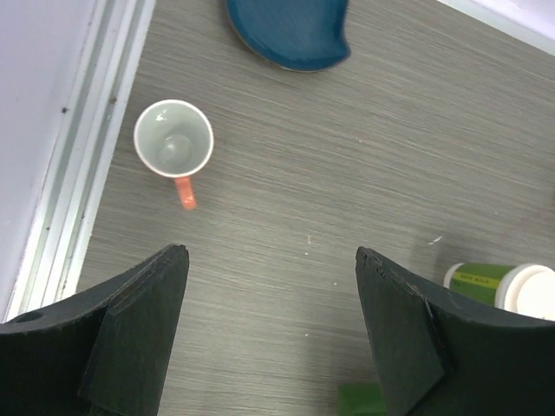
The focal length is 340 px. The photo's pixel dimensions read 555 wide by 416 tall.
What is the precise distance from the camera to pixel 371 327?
0.124 meters

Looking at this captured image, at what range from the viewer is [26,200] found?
0.358 metres

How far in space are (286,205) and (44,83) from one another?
11.06 inches

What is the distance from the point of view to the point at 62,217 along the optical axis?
1.212 feet

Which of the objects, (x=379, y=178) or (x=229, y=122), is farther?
(x=379, y=178)

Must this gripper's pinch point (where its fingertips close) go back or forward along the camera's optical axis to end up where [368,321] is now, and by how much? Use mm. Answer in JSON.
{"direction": "back", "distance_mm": 22}

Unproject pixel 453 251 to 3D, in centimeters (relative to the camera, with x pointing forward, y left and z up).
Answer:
(47.9, -24.7, -5.9)

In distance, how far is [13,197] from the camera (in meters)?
0.333

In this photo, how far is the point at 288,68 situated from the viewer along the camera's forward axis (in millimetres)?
388

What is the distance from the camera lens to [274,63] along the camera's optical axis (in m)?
0.384

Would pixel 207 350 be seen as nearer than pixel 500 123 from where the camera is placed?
Yes

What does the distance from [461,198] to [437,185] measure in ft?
0.146

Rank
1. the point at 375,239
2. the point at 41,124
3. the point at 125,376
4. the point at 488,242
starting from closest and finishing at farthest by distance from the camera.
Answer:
the point at 125,376 < the point at 41,124 < the point at 375,239 < the point at 488,242

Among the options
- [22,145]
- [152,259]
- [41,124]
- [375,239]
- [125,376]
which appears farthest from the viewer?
[375,239]

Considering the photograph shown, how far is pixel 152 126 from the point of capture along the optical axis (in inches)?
12.48

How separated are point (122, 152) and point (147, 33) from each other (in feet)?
0.448

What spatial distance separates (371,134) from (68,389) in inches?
17.15

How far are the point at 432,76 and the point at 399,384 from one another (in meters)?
0.476

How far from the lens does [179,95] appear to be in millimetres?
386

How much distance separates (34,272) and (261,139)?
29.1cm

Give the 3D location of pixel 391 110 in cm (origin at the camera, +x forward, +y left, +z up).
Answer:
(45.4, -15.1, 13.3)

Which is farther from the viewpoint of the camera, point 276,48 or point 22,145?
point 276,48

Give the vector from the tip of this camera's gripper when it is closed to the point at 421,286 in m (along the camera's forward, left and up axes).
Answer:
(-0.053, -0.044, -0.003)

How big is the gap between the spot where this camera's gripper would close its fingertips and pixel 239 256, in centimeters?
26.0

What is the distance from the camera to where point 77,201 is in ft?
1.206

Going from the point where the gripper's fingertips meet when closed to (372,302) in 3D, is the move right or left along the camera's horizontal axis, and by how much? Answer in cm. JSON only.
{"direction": "right", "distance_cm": 3.8}

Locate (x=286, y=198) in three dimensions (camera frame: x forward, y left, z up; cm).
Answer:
(41.8, -1.0, 1.3)
